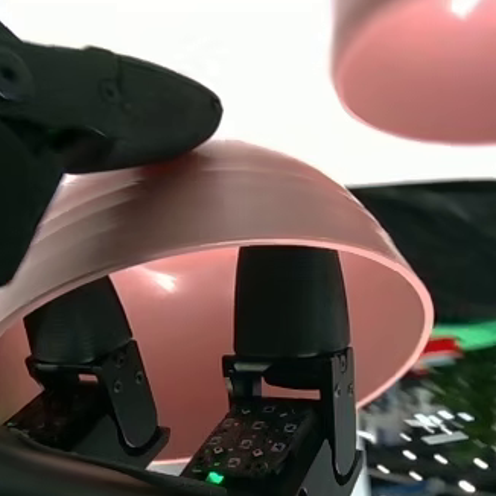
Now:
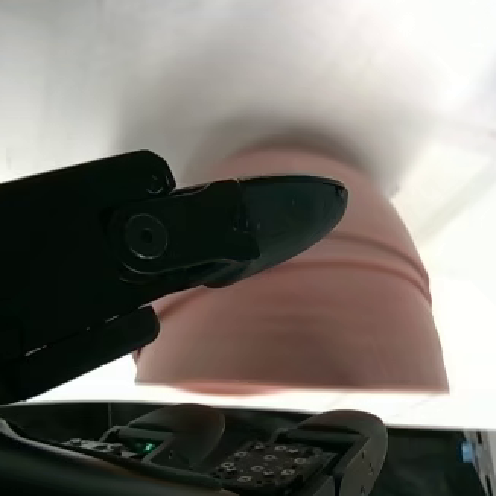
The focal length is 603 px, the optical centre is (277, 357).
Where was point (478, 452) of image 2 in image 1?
out of view
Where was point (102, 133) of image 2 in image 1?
out of view
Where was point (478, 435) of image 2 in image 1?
out of view
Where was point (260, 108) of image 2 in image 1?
out of view
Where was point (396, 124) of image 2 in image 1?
out of view
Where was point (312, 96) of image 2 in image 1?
out of view
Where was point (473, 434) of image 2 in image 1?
out of view
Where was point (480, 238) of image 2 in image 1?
out of view
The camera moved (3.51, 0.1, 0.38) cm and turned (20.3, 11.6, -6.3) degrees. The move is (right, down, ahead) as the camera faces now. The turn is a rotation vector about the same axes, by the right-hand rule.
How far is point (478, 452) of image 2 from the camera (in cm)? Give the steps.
In image 1: out of view, so can't triangulate
Estimated depth: about 106.6 cm
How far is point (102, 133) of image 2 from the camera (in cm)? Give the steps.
In image 1: out of view, so can't triangulate
Estimated depth: about 21.9 cm
